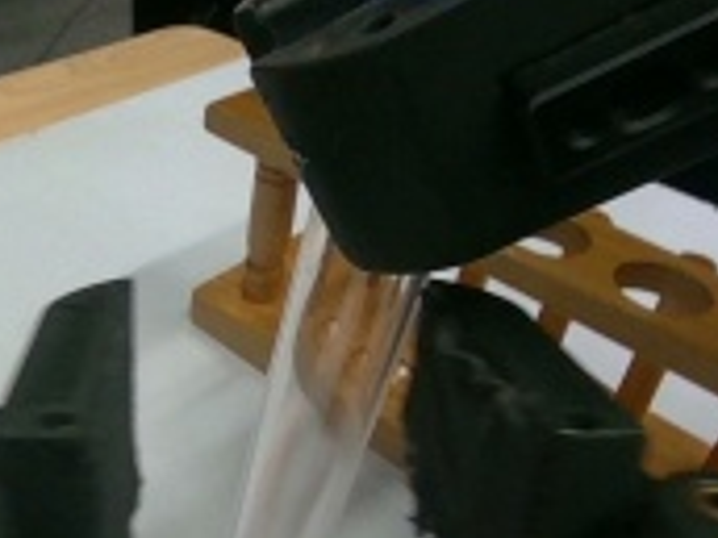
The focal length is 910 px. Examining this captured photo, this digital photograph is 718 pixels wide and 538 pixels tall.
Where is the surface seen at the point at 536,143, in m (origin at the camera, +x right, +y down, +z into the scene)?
(0.012, -0.008, 0.066)

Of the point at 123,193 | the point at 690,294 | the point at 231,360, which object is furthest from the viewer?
the point at 123,193

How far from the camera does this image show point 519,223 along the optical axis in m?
0.08

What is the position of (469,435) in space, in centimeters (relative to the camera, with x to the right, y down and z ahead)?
(1.0, 1.6, 8.7)

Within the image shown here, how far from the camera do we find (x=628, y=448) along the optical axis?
0.07m

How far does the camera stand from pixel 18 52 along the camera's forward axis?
6.378 feet

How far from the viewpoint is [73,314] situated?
96 mm

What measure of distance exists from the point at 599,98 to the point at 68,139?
0.39 metres

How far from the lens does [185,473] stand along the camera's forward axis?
265mm

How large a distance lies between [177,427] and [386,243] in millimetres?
211

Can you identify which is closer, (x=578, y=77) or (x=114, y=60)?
(x=578, y=77)

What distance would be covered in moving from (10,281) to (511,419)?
0.28m

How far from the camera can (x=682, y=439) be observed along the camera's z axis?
0.967 ft

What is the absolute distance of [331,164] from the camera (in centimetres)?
7.8

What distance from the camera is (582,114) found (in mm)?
66

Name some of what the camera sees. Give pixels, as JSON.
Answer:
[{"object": "clear test tube", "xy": [319, 431]}]

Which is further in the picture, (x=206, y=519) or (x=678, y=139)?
(x=206, y=519)

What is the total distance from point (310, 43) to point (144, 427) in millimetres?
212
